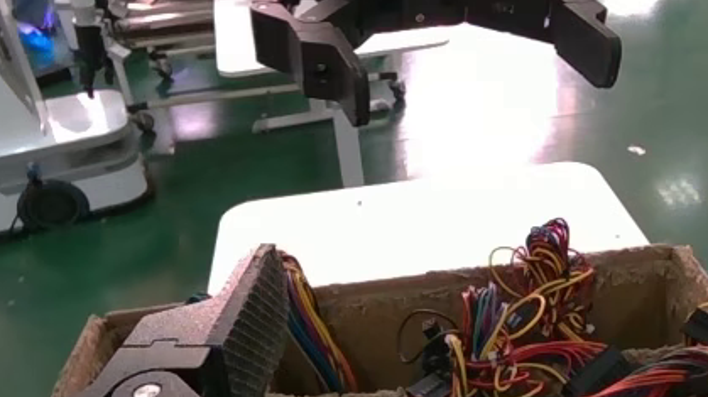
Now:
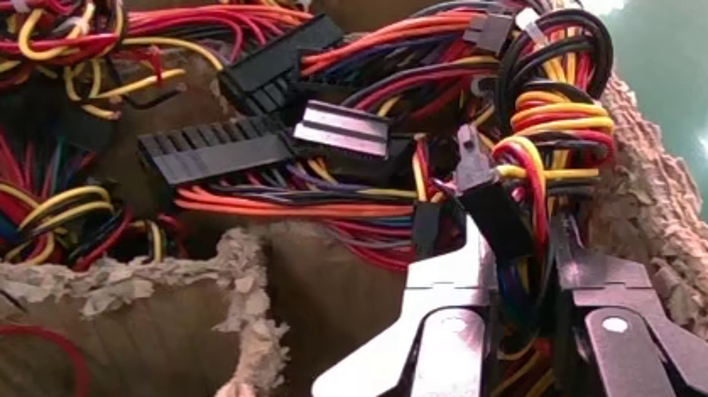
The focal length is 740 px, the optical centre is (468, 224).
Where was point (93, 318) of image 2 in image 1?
out of view
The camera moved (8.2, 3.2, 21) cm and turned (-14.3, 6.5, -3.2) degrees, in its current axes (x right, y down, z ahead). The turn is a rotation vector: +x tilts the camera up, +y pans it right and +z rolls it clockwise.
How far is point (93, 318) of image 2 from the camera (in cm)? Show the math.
Match in image 1: out of view, so can't triangulate
Depth by eye ≈ 18.5 cm
